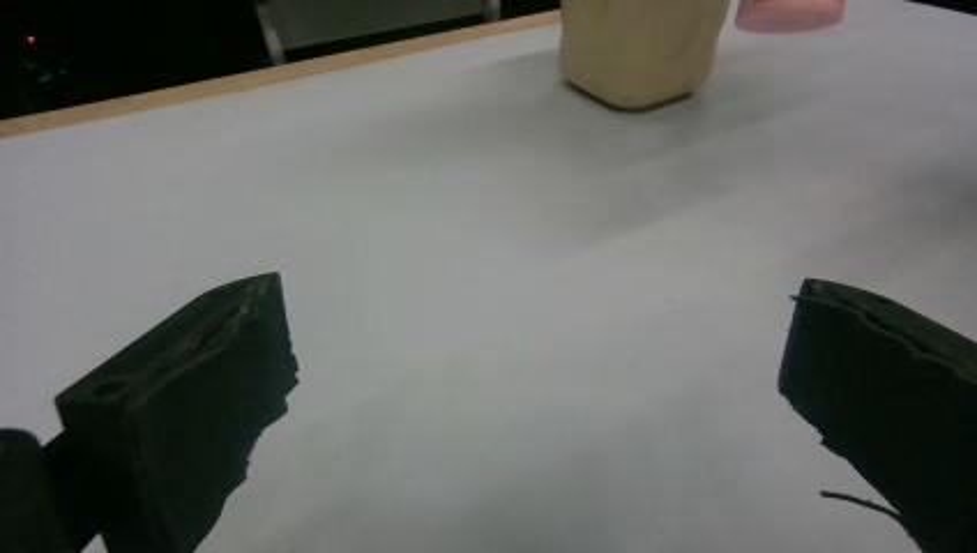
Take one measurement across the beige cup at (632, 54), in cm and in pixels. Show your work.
Real size ≈ 9.6 cm
Edges: (561, 54), (713, 54)
Size in the image = 713 − 561 = 152 px
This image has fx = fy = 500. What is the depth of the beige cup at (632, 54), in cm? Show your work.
Depth = focal length × real size ÷ size in the image = 500 × 9.6 ÷ 152 = 31.6 cm
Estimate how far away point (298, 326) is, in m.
0.193
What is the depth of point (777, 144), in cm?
28.8
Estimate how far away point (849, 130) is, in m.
0.298
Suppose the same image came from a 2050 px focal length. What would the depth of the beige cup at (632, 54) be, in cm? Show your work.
Depth = focal length × real size ÷ size in the image = 2050 × 9.6 ÷ 152 = 129.5 cm
